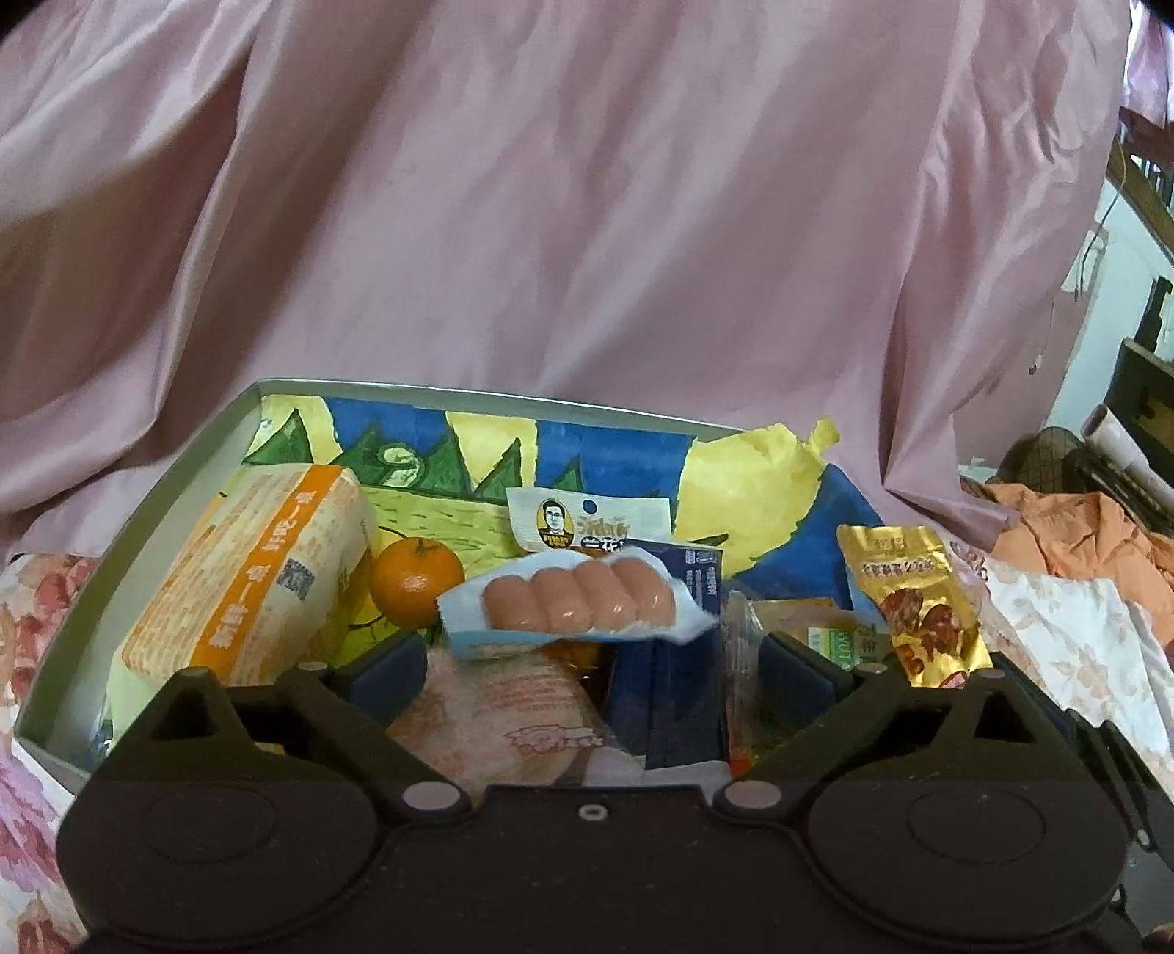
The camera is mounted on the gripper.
how long is the sausage pack at 556,594 actually, not in the image -> about 74 millimeters
Which is farther from the spot the photo was taken from, the tray at 197,481 or the sausage pack at 556,594? -> the tray
What distance is the orange at 413,571 from the camera at? -> about 191 millimeters
